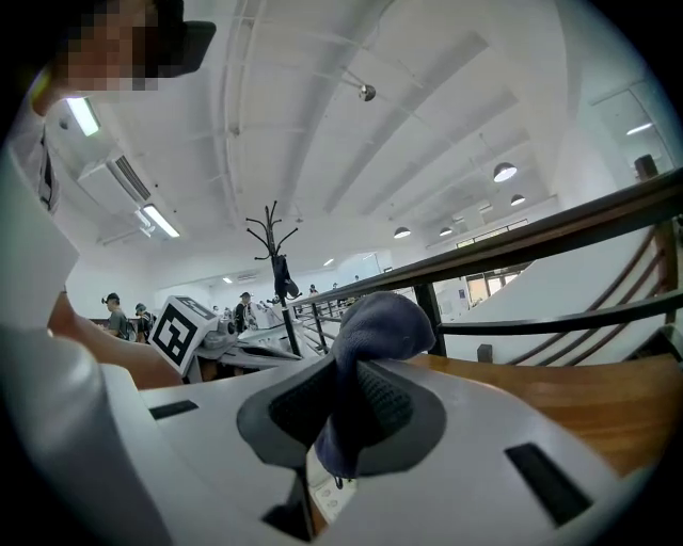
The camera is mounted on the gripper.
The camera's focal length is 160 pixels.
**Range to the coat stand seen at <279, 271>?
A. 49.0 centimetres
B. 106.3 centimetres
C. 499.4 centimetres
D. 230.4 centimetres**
B.

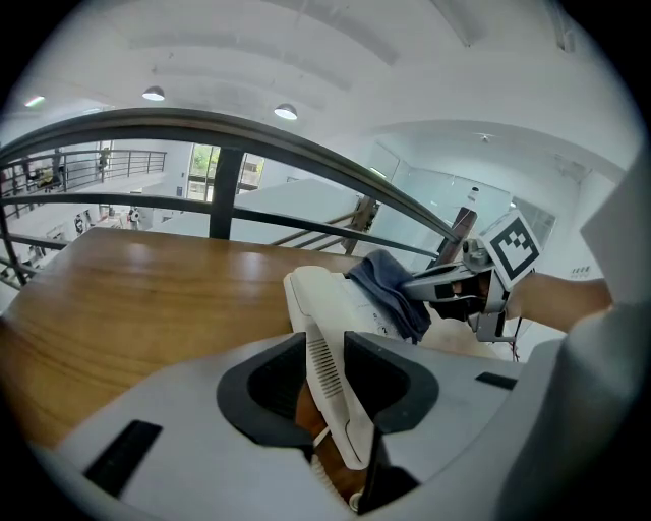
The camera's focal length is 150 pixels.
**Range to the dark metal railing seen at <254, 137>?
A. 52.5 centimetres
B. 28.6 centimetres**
B.

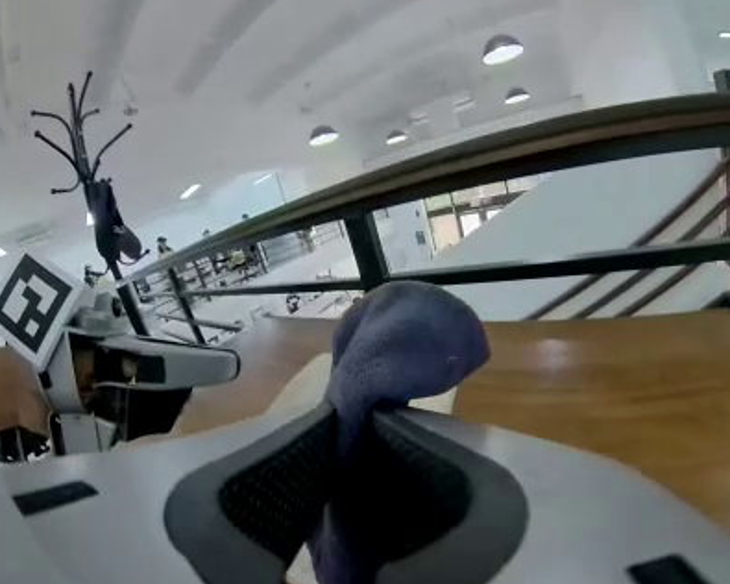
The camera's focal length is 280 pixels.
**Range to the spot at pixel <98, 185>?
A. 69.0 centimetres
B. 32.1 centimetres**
A.

